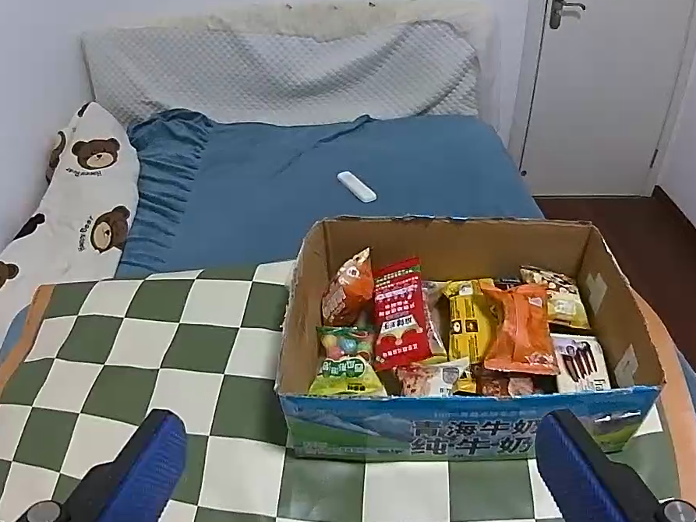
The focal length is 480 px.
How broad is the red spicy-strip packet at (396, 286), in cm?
5.4
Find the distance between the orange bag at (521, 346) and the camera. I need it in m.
0.456
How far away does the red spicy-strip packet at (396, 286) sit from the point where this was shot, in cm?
53.5
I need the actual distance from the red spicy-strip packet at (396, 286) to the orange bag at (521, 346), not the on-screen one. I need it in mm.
155
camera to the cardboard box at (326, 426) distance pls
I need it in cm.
39.1
